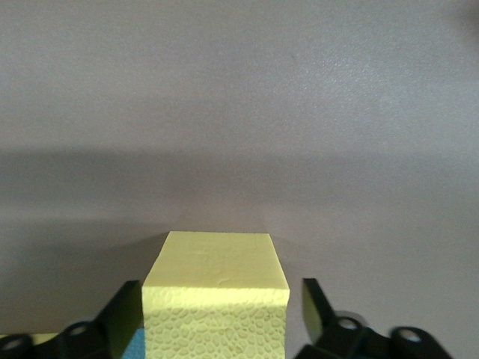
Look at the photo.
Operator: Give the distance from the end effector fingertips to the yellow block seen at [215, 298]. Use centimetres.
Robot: 5.3
